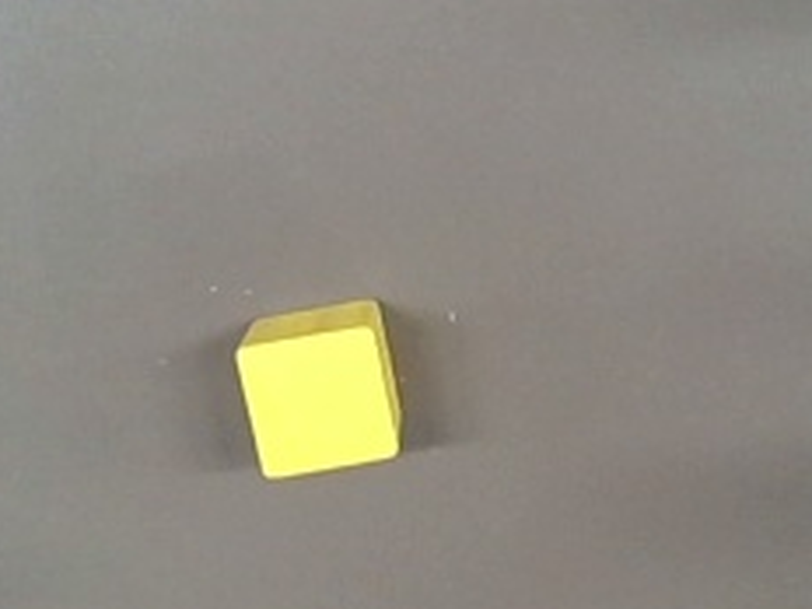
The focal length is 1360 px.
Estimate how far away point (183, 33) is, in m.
0.495
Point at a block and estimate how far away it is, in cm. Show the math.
Position in the image: (323, 390)
Edges: (305, 309), (335, 471)
Size in the image = sqrt((335 - 305)^2 + (471 - 309)^2) = 165 px
Physical size ≈ 6.0 cm
Distance from the camera = focal length * physical size / size in the image = 1360 * 6.0 / 165 = 49.5 cm
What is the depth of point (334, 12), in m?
0.493
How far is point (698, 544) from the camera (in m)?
0.543
